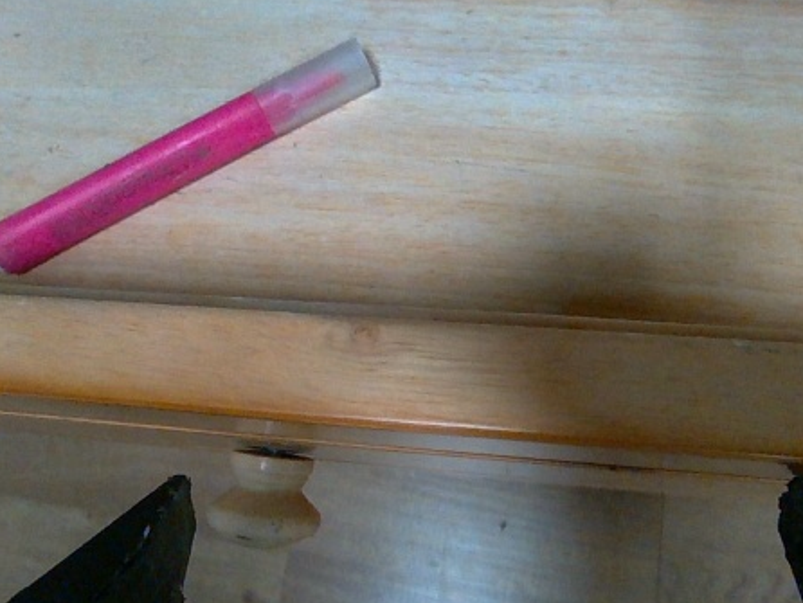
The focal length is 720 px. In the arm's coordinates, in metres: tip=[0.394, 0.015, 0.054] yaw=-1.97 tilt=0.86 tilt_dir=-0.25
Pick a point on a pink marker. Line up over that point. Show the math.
Pink marker: at (27, 238)
Spot straight below the gripper: (520, 555)
Gap right in the picture ≈ -0.131 m
Gap up in the picture ≈ 0.077 m
Picture right, in the arm's axes = (cos(yaw), sin(yaw)) = (cos(-1.97), sin(-1.97)) = (-0.389, -0.921)
Picture up, in the arm's axes = (-sin(yaw), cos(yaw)) = (0.921, -0.389)
Move = gap right × picture right + gap up × picture up = -0.131 × (-0.389, -0.921) + 0.077 × (0.921, -0.389) = (0.122, 0.091) m
Goal = tip + move = (0.394, 0.015) + (0.122, 0.091) = (0.516, 0.106) m
Distance to move = √(0.122² + 0.091²) = 0.152 m
Lined up before moving (within 0.02 m)? 0.152 ≥ 0.02, so no
